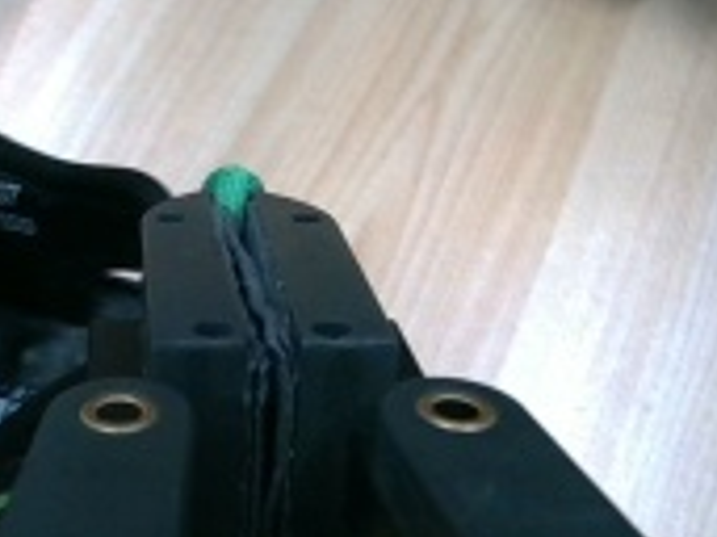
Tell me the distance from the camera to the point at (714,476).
20.7 cm.

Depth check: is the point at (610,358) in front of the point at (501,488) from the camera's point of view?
No.

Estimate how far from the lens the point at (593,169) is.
23.8 cm.

